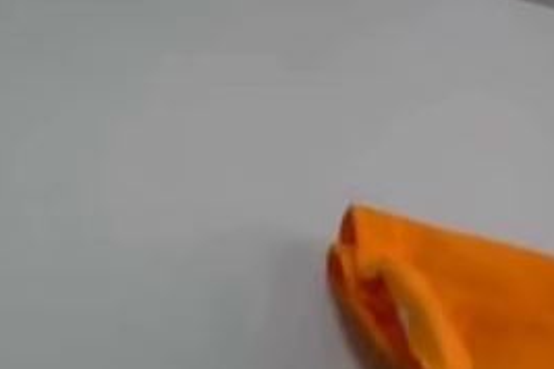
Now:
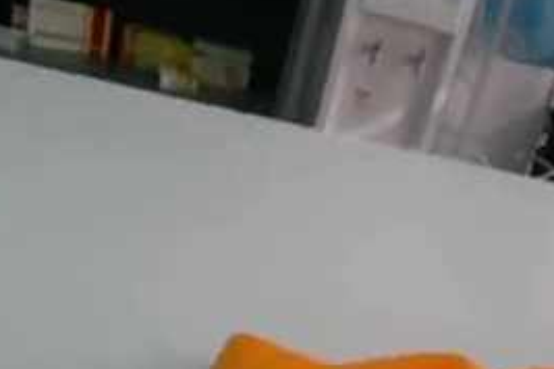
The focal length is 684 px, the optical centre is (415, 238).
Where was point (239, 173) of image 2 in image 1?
[351, 18]
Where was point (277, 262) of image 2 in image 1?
[402, 111]
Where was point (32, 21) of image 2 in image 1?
out of view
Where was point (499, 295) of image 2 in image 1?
out of view
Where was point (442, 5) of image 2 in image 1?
out of view
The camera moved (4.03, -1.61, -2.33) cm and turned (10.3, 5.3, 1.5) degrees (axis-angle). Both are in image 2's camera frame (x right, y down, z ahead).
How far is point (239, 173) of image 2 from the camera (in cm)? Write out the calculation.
Match in image 1: (351, 18)
Lens distortion: small
Without the rotation = (351, 18) rotated by (-10.3, -5.3, -1.5) degrees = (286, 148)
Disparity in x = 286 - 239 = 47 px
Pixels from centre = 286 - 415 = -129 px
Depth = (focal length · move right - pixels from centre · move ahead) / disparity = (684 · 4.03 - (-129) · (-2.33)) / 47 = (2756.52 - 300.57) / 47 = 2455.95 / 47 = 52.3 cm
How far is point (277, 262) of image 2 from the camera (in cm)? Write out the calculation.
Match in image 1: (402, 111)
Lens distortion: small
Without the rotation = (402, 111) rotated by (-10.3, -5.3, -1.5) degrees = (337, 236)
Disparity in x = 337 - 277 = 60 px
Pixels from centre = 337 - 415 = -78 px
Depth = (focal length · move right - pixels from centre · move ahead) / disparity = (684 · 4.03 - (-78) · (-2.33)) / 60 = (2756.52 - 181.74) / 60 = 2574.78 / 60 = 42.9 cm
